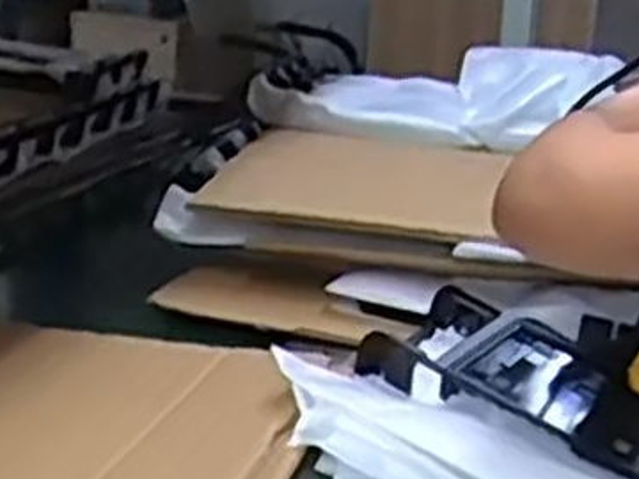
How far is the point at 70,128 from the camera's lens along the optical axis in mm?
1422

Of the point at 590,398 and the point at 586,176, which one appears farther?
the point at 590,398

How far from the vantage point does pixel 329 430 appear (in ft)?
2.193

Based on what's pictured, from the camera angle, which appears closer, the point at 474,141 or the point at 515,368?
the point at 515,368

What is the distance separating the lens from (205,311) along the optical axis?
92.0 cm

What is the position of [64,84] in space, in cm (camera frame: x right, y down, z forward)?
(-32.3, -19.7, 156.9)

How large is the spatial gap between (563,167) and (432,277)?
0.995 feet

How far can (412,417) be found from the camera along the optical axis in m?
0.706

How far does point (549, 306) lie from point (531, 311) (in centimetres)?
1.6

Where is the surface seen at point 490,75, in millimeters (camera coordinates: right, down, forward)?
(193, -185, 1397)

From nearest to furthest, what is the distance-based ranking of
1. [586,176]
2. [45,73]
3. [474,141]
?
[586,176] → [474,141] → [45,73]

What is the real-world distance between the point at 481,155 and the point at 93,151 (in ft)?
1.581

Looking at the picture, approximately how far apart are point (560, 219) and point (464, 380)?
0.468 feet

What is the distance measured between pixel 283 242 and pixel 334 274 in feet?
0.156

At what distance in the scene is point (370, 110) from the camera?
125.1 centimetres

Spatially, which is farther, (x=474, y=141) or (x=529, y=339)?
(x=474, y=141)

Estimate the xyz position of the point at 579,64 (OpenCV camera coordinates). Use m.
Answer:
(0.290, -0.195, 1.381)

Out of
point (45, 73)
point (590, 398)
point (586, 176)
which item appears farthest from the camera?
point (45, 73)

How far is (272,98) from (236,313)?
1.243 ft

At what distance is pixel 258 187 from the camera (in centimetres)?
107.7

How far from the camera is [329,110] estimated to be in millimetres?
1241

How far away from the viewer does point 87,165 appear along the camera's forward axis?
1426 millimetres

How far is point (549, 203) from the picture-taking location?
2.126 ft
